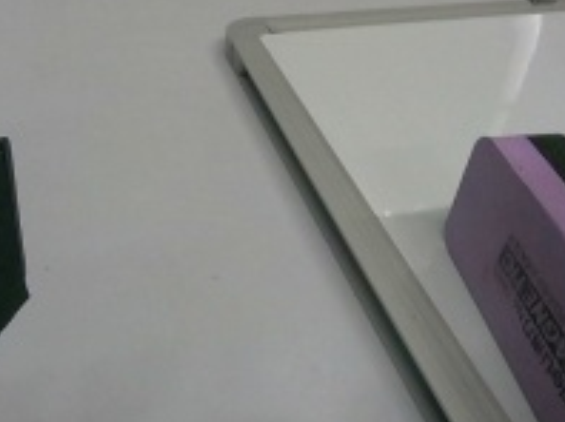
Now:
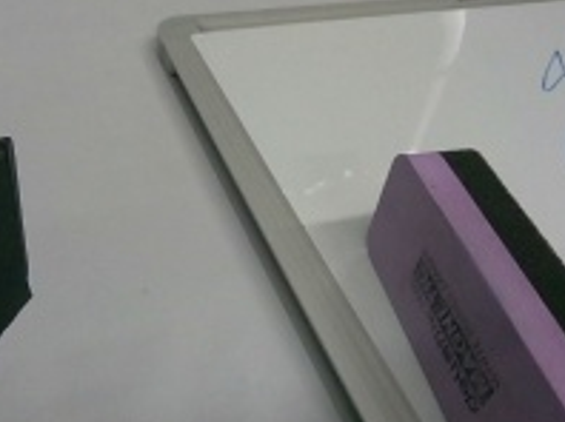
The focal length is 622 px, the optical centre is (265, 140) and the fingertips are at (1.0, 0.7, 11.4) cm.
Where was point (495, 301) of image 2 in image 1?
out of view
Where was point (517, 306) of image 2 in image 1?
out of view
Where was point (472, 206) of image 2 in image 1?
[562, 187]
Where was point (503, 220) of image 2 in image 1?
out of view
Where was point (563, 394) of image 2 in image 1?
out of view
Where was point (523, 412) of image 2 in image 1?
out of view
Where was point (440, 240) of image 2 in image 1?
[529, 222]
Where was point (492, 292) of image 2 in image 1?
out of view
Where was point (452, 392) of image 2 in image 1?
[543, 385]
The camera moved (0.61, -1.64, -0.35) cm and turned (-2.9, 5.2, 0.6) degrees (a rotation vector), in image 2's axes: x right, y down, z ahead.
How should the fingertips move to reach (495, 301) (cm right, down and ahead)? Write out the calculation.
In image 1: out of view, so can't triangulate
Depth by eye ≈ 16.3 cm
Right of the camera = (x - centre x) × depth / focal length = (495 - 265) × 16.3 / 622 = 6.0 cm
Down from the camera = (y - centre y) × depth / focal length = (301 - 140) × 16.3 / 622 = 4.2 cm
Offset = (right, down, depth) - fingertips = (6.0, 4.2, 16.3) - (1.0, 0.7, 11.4) = (5.0, 3.5, 4.9) cm
Between the fingers? no
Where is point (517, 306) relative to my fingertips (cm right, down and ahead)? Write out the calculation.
In image 1: out of view, so can't triangulate
Depth by eye ≈ 16.1 cm
Right of the camera = (x - centre x) × depth / focal length = (517 - 265) × 16.1 / 622 = 6.5 cm
Down from the camera = (y - centre y) × depth / focal length = (306 - 140) × 16.1 / 622 = 4.3 cm
Offset = (right, down, depth) - fingertips = (6.5, 4.3, 16.1) - (1.0, 0.7, 11.4) = (5.5, 3.6, 4.7) cm
Between the fingers? no
